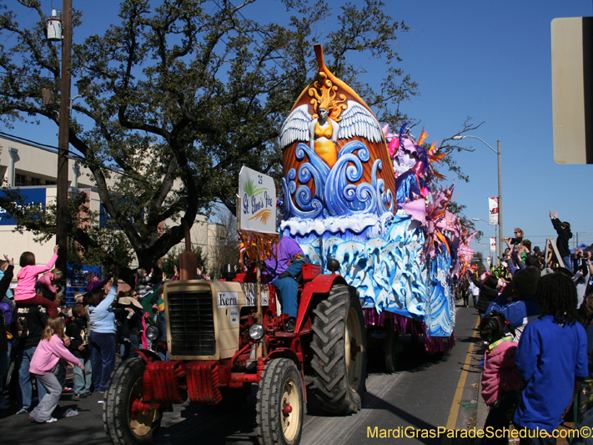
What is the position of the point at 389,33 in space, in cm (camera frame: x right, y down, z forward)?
(319, -644, 1788)

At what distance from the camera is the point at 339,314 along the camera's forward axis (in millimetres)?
6111

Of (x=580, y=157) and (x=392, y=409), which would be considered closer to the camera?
(x=580, y=157)

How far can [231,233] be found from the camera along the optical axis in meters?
41.0

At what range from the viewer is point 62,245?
1192cm

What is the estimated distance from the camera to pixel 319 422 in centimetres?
607

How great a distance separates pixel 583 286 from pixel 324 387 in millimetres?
5337

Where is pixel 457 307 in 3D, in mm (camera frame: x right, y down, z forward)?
(7850, 4146, 25515)

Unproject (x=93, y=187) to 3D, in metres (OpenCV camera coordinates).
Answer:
(-12.62, -2.18, 32.68)

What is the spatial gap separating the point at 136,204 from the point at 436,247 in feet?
30.9

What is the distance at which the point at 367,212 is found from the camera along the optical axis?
8.50 metres

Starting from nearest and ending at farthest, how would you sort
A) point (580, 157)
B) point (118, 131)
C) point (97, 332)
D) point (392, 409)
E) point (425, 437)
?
point (580, 157)
point (425, 437)
point (392, 409)
point (97, 332)
point (118, 131)

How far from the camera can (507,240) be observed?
1176cm

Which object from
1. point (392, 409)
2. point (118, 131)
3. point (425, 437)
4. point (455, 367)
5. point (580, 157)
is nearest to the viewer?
point (580, 157)

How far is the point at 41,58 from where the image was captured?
15687mm

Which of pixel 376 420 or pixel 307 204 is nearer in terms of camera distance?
pixel 376 420

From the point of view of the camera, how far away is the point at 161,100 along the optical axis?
14046 millimetres

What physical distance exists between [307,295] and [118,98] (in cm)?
1084

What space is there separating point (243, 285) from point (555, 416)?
309cm

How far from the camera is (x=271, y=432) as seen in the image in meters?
4.50

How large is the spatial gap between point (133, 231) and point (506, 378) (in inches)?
530

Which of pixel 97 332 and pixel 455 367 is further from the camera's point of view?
pixel 455 367

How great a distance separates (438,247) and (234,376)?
18.8 feet
